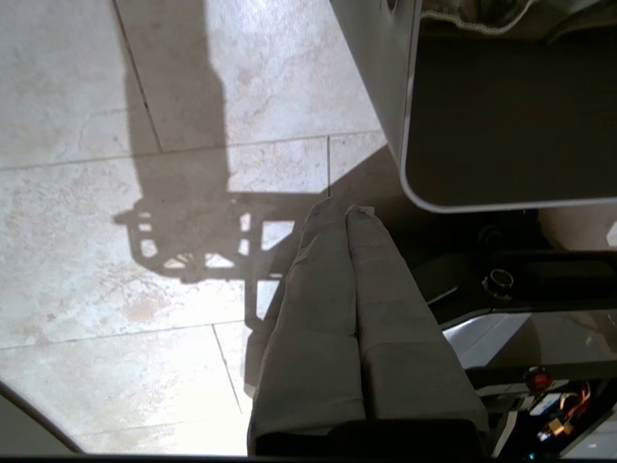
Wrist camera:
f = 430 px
Operator: Compared to pixel <193, 241>, how much farther from the lens is pixel <225, 396>, in inches?
Robot: 10.7
Operator: pixel <107, 250> further than 10 inches from cam
Robot: Yep
Operator: Distance of pixel <193, 241> relative to pixel <107, 250>, in inches?
Robot: 4.9
Operator: How far is it from pixel <150, 109> over to pixel <221, 359>, in inches?
Robot: 19.5
Operator: Estimate the distance that separates pixel <46, 196> and pixel <199, 68>. (Unit: inches)
Robot: 10.5
